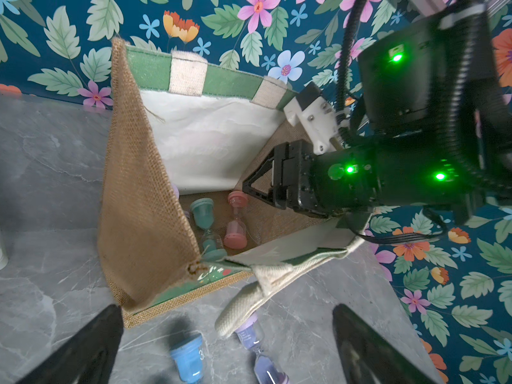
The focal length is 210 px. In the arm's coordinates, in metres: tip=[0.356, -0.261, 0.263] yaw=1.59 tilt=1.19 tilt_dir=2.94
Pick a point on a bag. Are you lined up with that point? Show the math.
Bag: at (197, 128)
Where the gripper would land if lowered vertically: (139, 353)
Offset right in the picture ≈ -0.007 m, after correcting for the viewing angle (in raw pixels, the point is right of the landing spot)
Offset up in the picture ≈ 0.222 m
Picture right, in the arm's axes = (cos(yaw), sin(yaw)) = (cos(1.59), sin(1.59)) = (-0.019, 1.000)
Picture up, in the arm's axes = (-sin(yaw), cos(yaw)) = (-1.000, -0.019)
Move = offset right × picture right + offset up × picture up = -0.007 × (-0.019, 1.000) + 0.222 × (-1.000, -0.019) = (-0.222, -0.011) m
New position = tip + move = (0.356, -0.261) + (-0.222, -0.011) = (0.134, -0.272) m
Length of the move = √((-0.222)² + (-0.011)²) = 0.222 m
Lined up (within 0.02 m)? 0.222 ≥ 0.02, so no
